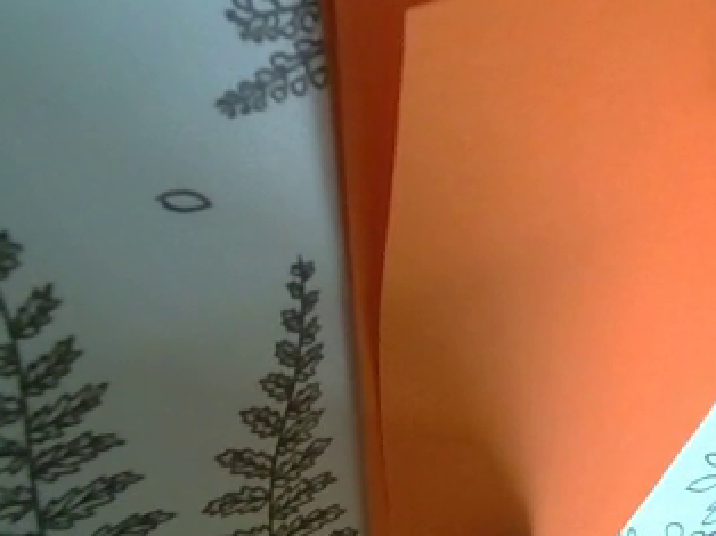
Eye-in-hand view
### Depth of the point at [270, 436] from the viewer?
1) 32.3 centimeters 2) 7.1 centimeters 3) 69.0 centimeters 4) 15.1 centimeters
2)

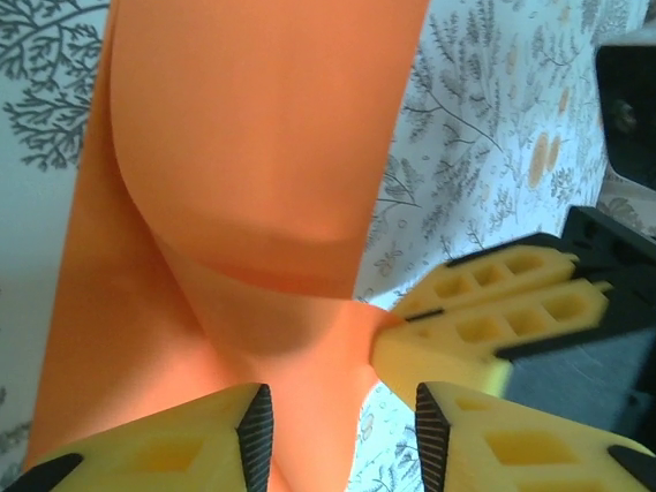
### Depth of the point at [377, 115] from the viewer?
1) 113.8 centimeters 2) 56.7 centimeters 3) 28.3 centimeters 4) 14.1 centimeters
4)

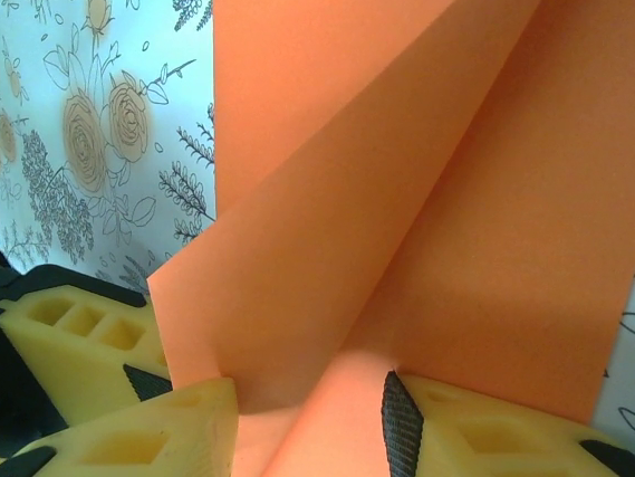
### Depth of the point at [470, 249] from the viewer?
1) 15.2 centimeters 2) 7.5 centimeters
2)

